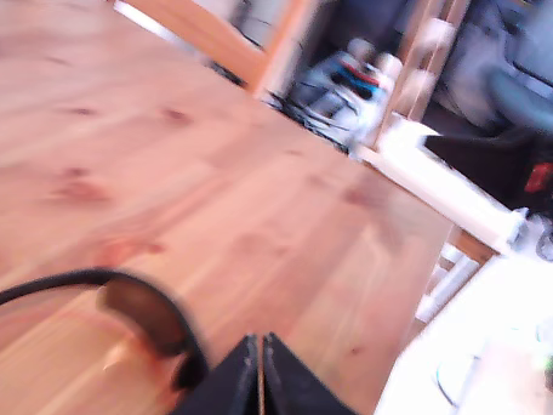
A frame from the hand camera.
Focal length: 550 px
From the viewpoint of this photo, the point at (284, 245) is 0.502 m away.
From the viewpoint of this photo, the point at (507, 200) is 0.382 m away.
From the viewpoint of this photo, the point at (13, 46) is 0.553 m away.
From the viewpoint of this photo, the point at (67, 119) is 0.505 m away.
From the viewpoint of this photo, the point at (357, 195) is 0.613 m away.
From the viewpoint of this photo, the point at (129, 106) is 0.561 m away.
